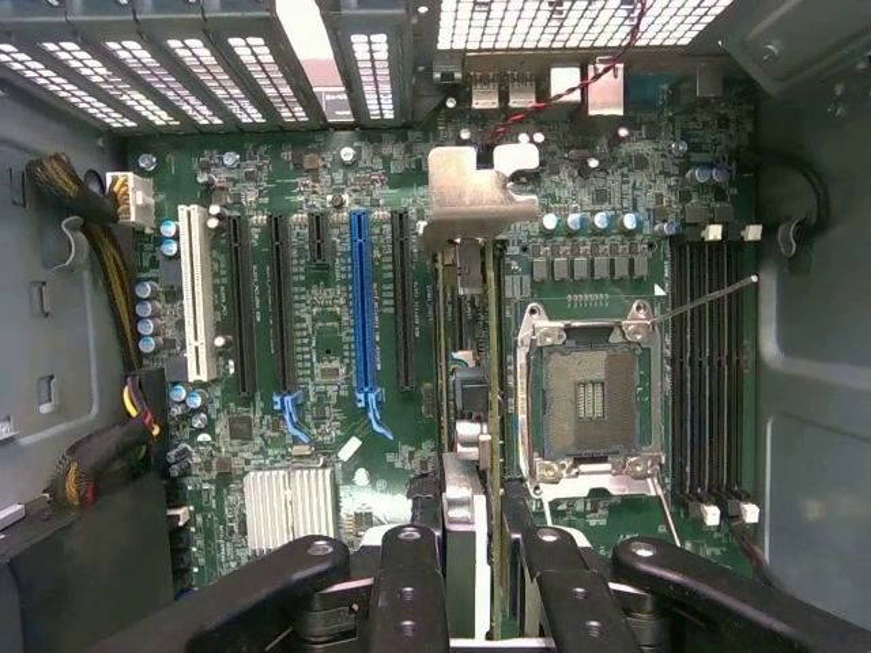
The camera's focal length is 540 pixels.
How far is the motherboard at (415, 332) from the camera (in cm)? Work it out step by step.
Physical size ≈ 31.6 cm
Edge pixels: (141, 341), (754, 322)
Size in pixels = √((754 - 141)² + (341 - 322)²) = 613 px
Distance = focal length × physical size / size in pixels = 540 × 31.6 / 613 = 27.8 cm
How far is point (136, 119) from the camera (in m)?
0.24
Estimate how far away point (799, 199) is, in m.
0.25
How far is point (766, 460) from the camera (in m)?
0.28
